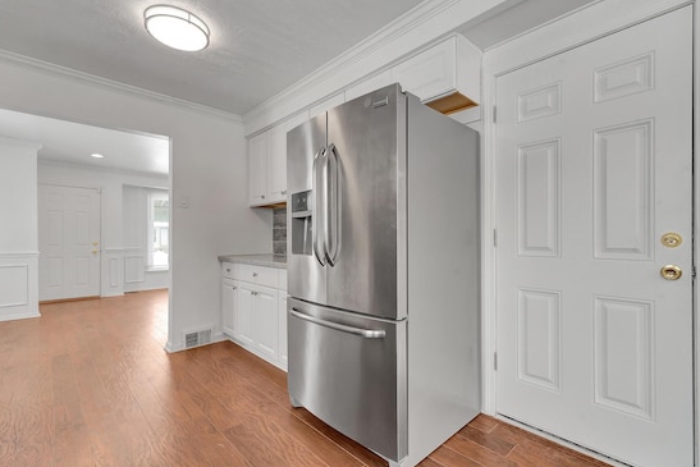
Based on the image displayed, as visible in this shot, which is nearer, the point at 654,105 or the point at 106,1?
the point at 654,105

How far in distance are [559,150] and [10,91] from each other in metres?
3.76

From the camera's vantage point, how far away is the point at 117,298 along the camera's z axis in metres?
6.21

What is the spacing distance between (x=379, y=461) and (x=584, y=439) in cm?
106

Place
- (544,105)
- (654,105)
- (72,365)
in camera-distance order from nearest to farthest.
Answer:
(654,105) < (544,105) < (72,365)

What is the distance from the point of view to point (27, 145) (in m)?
4.82

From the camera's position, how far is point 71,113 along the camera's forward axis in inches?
109

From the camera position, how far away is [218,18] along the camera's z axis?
82.2 inches

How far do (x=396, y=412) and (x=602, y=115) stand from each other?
5.70ft

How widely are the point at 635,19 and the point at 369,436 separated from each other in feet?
7.63

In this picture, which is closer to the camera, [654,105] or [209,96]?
[654,105]

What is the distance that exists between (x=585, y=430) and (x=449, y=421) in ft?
2.20

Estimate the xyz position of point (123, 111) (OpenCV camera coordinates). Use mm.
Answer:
(-2023, -1081, 3041)

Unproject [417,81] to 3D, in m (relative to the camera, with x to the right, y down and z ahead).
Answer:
(0.41, -0.92, 2.05)

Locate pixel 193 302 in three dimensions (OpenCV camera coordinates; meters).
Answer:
(-1.59, 0.71, 3.38)

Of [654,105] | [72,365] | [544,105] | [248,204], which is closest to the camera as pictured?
[654,105]

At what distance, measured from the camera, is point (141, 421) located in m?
1.96

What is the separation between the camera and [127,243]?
6.97 metres

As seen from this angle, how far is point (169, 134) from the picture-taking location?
3.31 metres

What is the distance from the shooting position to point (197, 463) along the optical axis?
1589 millimetres

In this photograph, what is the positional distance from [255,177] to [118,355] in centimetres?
219

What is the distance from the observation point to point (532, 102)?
188cm

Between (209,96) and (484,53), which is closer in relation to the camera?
(484,53)
